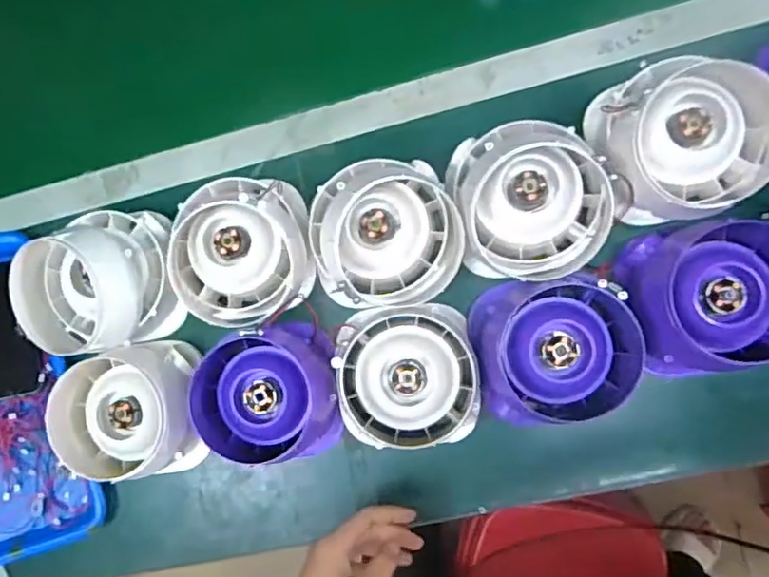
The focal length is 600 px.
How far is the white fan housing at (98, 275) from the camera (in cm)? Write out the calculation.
Edge pixels: (9, 298), (167, 266)
Real span: about 16.2 cm
Apparent span = sqrt((167 - 9)^2 + (298 - 266)^2) = 161 px
Distance = focal length * real span / apparent span = 600 * 16.2 / 161 = 60.4 cm
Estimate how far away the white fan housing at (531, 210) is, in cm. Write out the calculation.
Edge pixels: (446, 189), (615, 189)
Real span: about 15.3 cm
Apparent span = 615 - 446 = 169 px
Distance = focal length * real span / apparent span = 600 * 15.3 / 169 = 54.3 cm
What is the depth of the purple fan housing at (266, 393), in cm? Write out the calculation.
Edge pixels: (189, 396), (338, 396)
Real span: about 14.5 cm
Apparent span = 338 - 189 = 149 px
Distance = focal length * real span / apparent span = 600 * 14.5 / 149 = 58.4 cm
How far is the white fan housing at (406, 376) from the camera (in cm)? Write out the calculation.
Edge pixels: (336, 376), (480, 376)
Real span: about 13.9 cm
Apparent span = 480 - 336 = 144 px
Distance = focal length * real span / apparent span = 600 * 13.9 / 144 = 57.9 cm
